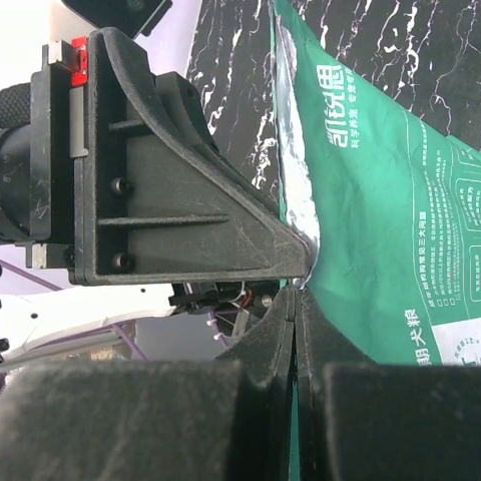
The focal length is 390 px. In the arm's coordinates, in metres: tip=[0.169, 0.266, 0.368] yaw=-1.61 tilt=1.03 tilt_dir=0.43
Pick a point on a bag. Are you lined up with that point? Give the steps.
Bag: at (409, 220)
Spot straight below the gripper: (319, 292)
Offset right in the picture ≈ 0.018 m
Offset up in the picture ≈ 0.032 m
Picture right, in the arm's axes = (cos(yaw), sin(yaw)) = (cos(-1.61), sin(-1.61)) = (-0.039, -0.999)
Picture up, in the arm's axes = (-sin(yaw), cos(yaw)) = (0.999, -0.039)
Move = offset right × picture right + offset up × picture up = 0.018 × (-0.039, -0.999) + 0.032 × (0.999, -0.039) = (0.031, -0.019) m
Goal = tip + move = (0.169, 0.266) + (0.031, -0.019) = (0.200, 0.247) m
Length of the move = √(0.031² + (-0.019)²) = 0.036 m
Lined up (within 0.02 m)? 0.036 ≥ 0.02, so no
